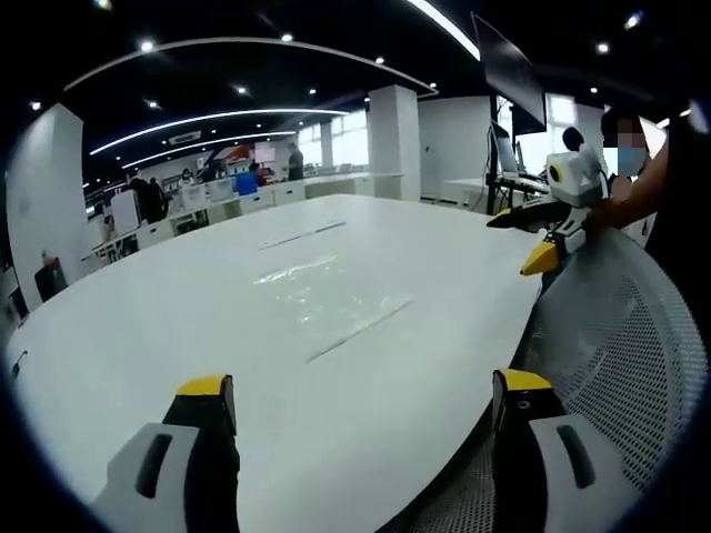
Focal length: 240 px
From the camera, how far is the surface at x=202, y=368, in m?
Roughly 0.218 m.

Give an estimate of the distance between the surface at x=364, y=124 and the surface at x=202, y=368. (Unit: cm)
Somewhere around 525.8 cm.

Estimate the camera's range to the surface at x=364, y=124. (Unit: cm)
Maybe 439.0 cm.

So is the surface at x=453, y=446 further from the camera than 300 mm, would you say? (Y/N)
N

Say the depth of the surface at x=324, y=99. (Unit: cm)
I'd say 411.7 cm.

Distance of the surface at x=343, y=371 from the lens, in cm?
It's roughly 22.6 cm from the lens.

